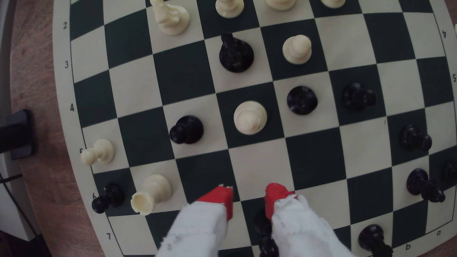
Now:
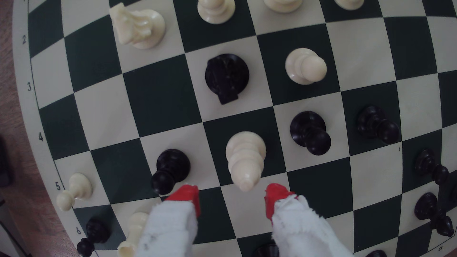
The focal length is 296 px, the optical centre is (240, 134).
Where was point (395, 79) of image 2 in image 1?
[375, 63]
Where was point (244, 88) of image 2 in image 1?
[250, 67]
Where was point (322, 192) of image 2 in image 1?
[316, 159]
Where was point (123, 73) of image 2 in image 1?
[153, 54]
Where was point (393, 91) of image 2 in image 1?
[374, 73]
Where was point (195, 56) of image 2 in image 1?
[212, 41]
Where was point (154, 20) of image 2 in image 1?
[181, 13]
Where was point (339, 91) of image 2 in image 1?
[327, 70]
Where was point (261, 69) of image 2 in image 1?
[263, 52]
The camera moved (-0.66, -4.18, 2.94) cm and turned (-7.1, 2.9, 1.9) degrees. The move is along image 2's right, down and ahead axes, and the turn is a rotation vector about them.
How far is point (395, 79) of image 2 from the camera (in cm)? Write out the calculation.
Same point in image 1: (375, 63)
Lens distortion: too large to triangulate
Depth ≈ 14.2 cm
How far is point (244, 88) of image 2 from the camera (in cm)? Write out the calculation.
Same point in image 1: (250, 67)
Lens distortion: small
Without the rotation = (250, 67) rotated by (7.1, -2.9, -1.9) degrees = (232, 27)
Parallax in y = 27 - 88 = -61 px
Pixels from centre = 27 - 134 = -107 px
Depth = (focal length * move down - pixels from centre * move ahead) / parallax = (296 * (-4.18) - (-107) * 2.94) / (-61) = (-1237.28 - (-314.58)) / (-61) = -922.7 / (-61) = 15.1 cm
